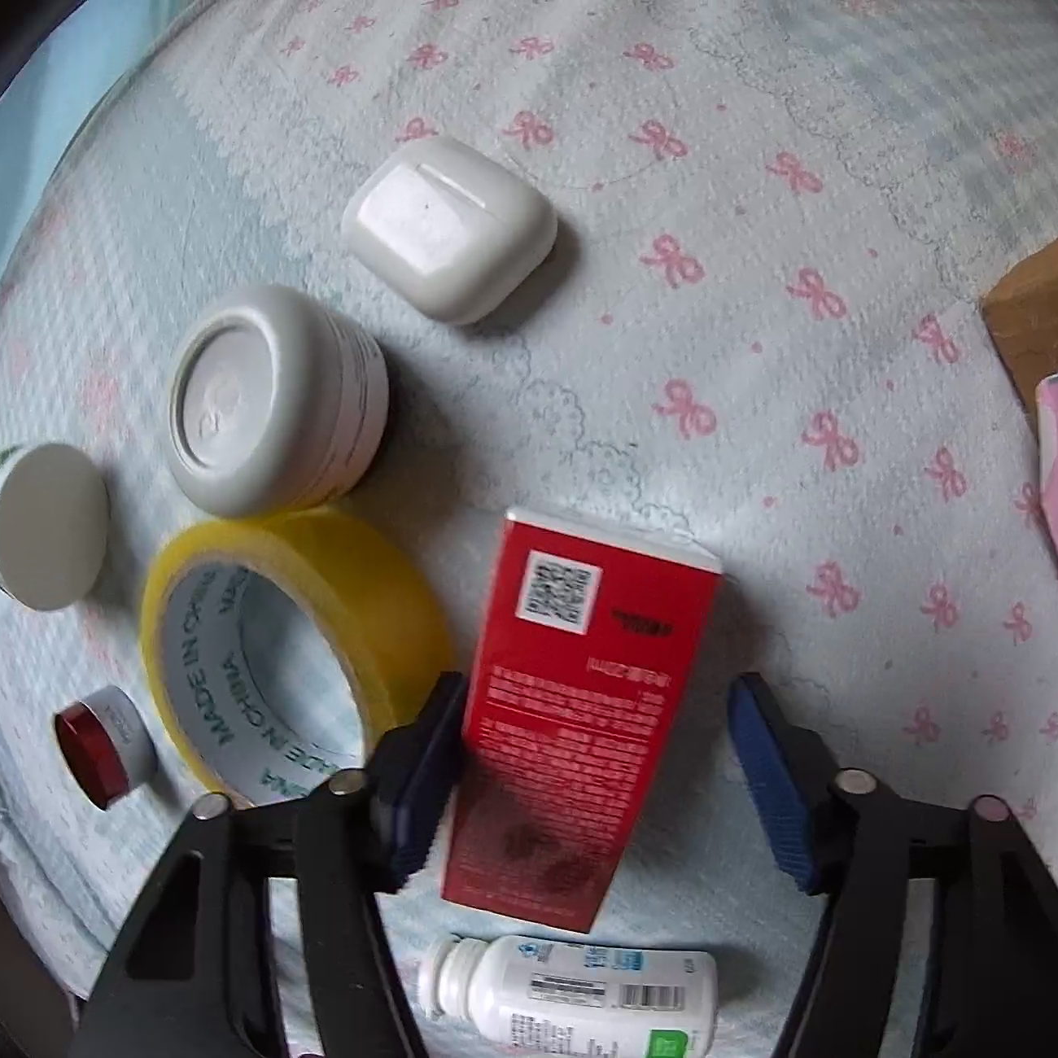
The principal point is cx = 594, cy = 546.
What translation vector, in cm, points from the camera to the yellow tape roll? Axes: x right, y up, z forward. -5.6, -0.8, 10.8
